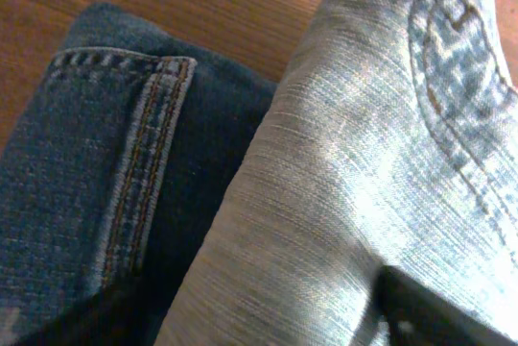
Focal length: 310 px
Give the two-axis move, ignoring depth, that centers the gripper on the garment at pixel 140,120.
left by 1.6in / up by 1.7in
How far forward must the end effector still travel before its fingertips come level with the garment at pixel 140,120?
approximately 1.1in
